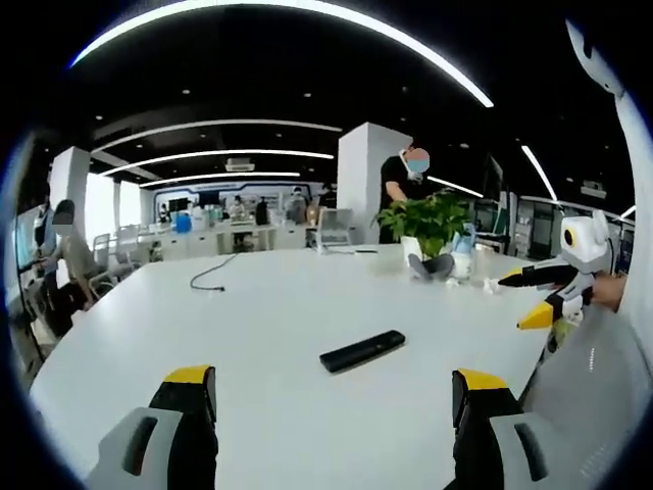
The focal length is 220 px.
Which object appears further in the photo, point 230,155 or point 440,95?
point 230,155

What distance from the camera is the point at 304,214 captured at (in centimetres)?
349.1

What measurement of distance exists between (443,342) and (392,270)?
1.601 feet

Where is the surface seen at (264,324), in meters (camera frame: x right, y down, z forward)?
(-0.144, 0.119, 0.400)

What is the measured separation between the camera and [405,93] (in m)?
2.05

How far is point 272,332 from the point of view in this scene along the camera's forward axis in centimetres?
37.5

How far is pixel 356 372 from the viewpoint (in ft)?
0.92

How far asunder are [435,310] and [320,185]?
5.06m

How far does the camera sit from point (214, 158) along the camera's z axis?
4.28 metres

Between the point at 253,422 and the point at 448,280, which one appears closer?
the point at 253,422

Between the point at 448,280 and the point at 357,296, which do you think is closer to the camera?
the point at 357,296

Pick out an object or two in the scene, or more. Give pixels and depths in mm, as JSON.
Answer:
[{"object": "remote", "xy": [362, 351], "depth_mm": 310}, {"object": "tabletop", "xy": [256, 306], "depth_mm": 475}]

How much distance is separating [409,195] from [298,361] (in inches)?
61.27

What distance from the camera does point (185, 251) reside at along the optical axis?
2083 millimetres

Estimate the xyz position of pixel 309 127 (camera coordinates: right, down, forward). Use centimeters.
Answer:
(-50.4, -245.9, 330.6)

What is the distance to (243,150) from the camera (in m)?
4.00

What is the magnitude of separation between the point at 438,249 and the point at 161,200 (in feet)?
20.44

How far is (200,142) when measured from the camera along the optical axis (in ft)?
10.36
